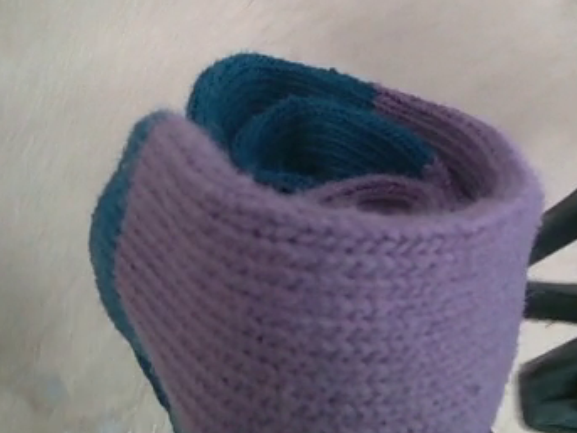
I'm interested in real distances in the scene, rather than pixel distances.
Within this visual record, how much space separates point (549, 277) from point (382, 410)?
0.861 feet

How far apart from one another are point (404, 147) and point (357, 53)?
0.171m

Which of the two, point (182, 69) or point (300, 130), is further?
point (182, 69)

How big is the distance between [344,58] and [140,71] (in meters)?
0.087

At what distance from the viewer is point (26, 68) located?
179 mm

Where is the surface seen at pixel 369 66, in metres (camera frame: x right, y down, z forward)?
(0.033, -0.060, 0.259)

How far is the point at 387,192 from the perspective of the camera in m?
0.090

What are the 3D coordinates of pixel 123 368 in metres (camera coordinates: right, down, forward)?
(-0.043, 0.039, 0.177)

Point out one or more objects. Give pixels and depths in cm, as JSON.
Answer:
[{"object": "sock roll", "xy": [332, 322], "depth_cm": 5.7}]

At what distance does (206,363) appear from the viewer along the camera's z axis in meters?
0.063

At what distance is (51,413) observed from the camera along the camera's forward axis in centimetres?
16.4

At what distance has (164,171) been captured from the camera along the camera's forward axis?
0.213 ft

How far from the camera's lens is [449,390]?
62 mm

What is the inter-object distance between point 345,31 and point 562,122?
0.150 metres

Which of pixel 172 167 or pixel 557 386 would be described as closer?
pixel 172 167

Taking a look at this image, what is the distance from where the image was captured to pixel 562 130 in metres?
0.336

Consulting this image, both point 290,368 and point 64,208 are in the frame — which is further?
point 64,208

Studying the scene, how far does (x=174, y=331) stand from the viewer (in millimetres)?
66
